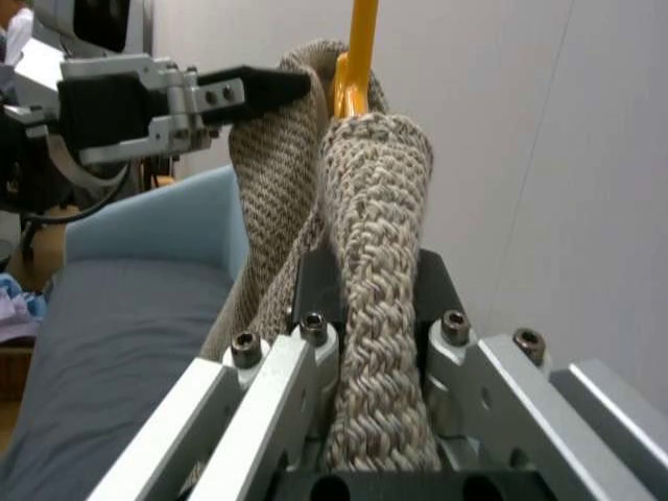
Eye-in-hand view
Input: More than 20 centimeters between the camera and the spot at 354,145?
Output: no
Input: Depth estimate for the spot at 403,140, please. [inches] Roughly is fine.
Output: 5 inches
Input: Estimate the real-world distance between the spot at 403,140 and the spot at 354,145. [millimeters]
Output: 18 millimeters
